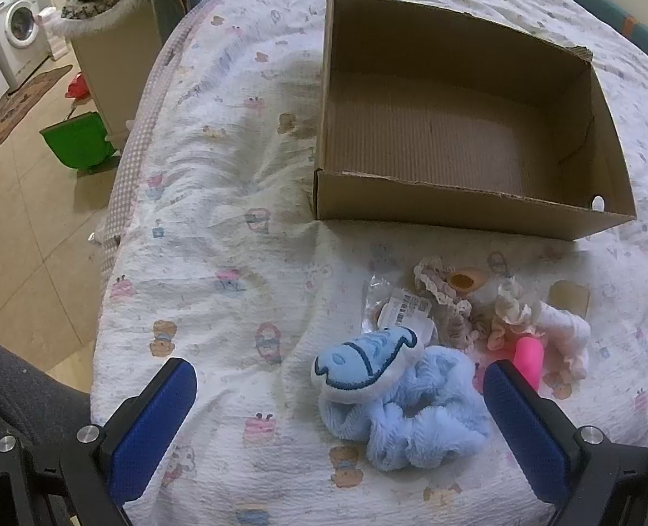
Need depth of the spot at pixel (541,261) from the camera. Reply in plain English. Answer: Measured from the camera, the spot at pixel (541,261) is 27.3 cm away.
I want to know how far the spot at pixel (129,52) is from the camera. Reply in plain English. Answer: The spot at pixel (129,52) is at a depth of 59.4 cm.
which one closer to camera, the spot at pixel (587,136) or the spot at pixel (141,17)? Reply in plain English. Answer: When the spot at pixel (587,136) and the spot at pixel (141,17) are compared by distance to the camera, the closer is the spot at pixel (587,136).
Does the spot at pixel (282,153) lie beyond 20 cm of the camera? Write 1 for yes and 0 for no. Answer: 1
